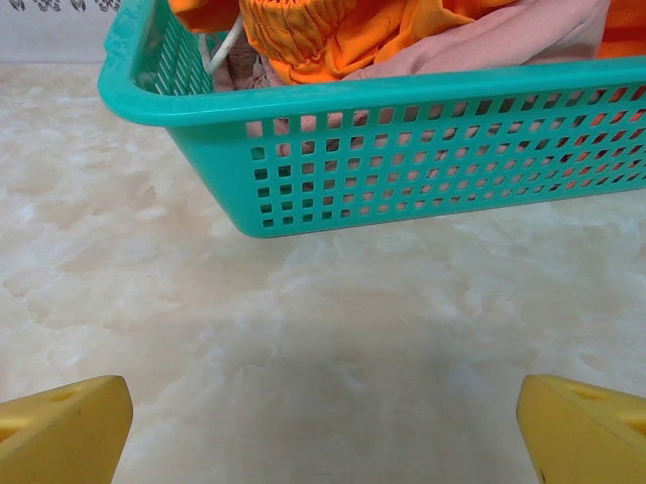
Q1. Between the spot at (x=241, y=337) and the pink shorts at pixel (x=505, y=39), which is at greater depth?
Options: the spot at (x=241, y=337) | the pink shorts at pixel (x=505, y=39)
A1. the spot at (x=241, y=337)

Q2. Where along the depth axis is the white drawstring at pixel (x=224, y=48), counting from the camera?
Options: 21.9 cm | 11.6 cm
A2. 21.9 cm

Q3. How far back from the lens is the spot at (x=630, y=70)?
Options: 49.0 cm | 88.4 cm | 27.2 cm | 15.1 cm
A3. 15.1 cm

